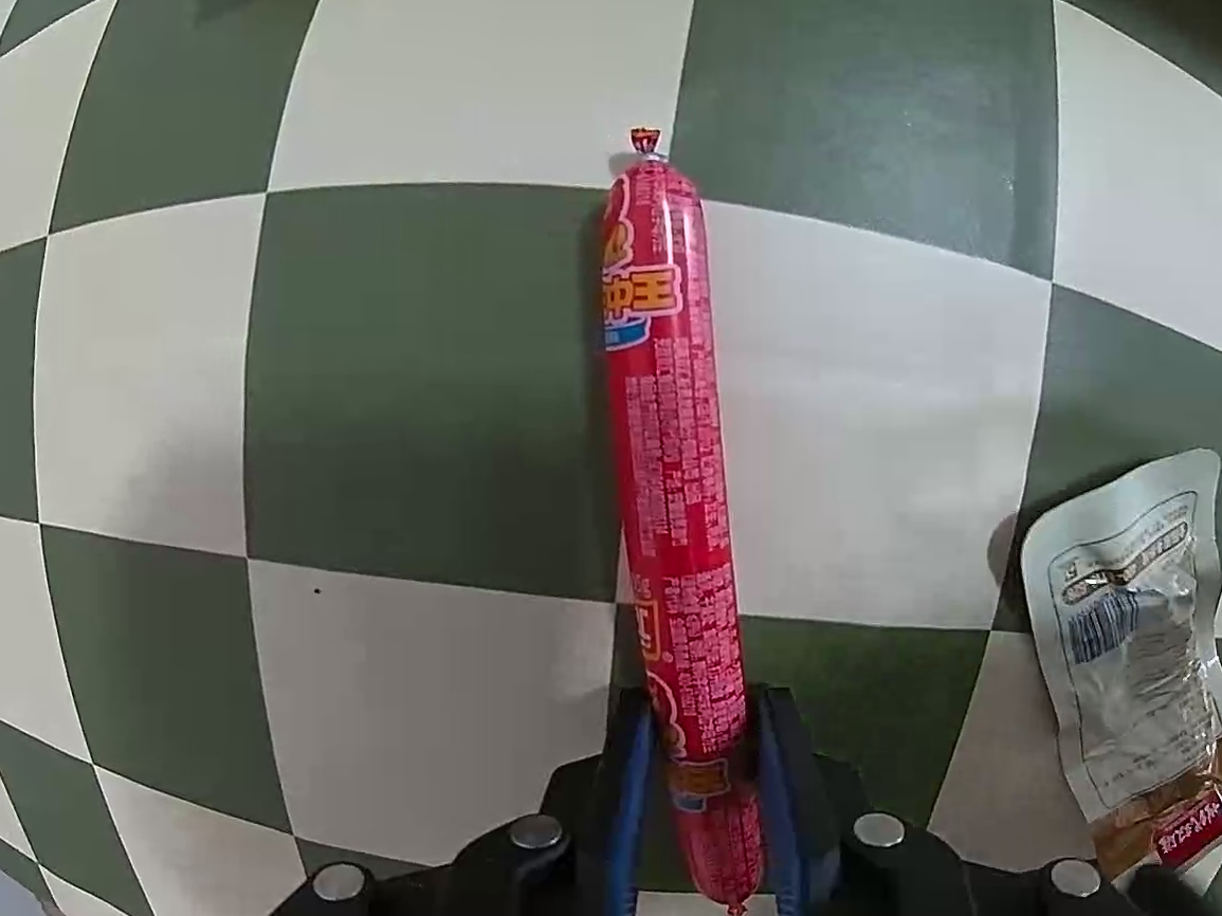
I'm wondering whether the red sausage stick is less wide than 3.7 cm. yep
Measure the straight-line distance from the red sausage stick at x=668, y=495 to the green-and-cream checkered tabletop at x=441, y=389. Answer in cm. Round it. 5 cm
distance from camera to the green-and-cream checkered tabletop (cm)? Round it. 10 cm
